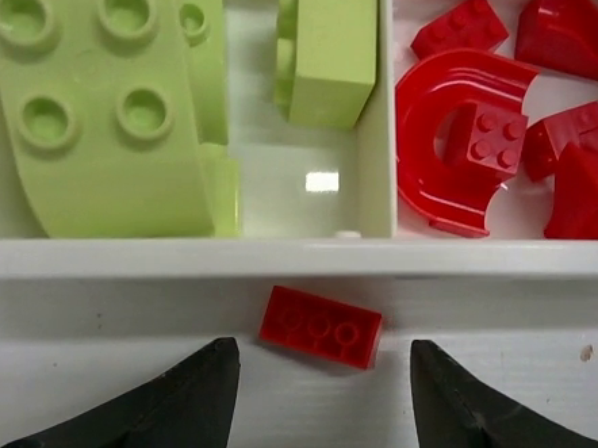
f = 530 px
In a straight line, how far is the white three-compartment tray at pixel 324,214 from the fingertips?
40 mm
